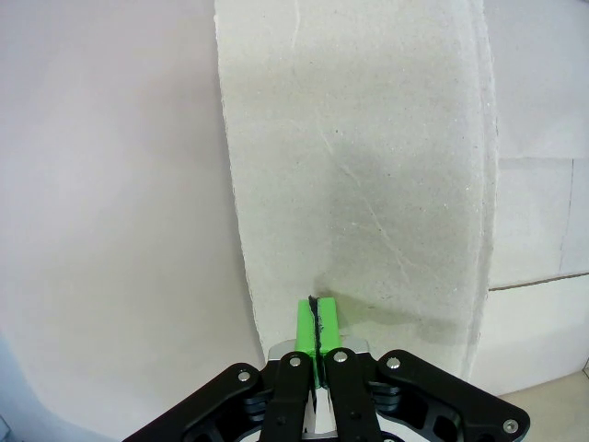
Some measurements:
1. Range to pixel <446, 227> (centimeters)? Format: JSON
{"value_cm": 14.1}
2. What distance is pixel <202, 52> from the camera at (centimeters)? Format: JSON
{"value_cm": 18.3}
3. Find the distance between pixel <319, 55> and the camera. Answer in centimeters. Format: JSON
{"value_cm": 12.9}
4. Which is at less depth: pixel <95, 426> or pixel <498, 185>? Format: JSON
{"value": "pixel <498, 185>"}
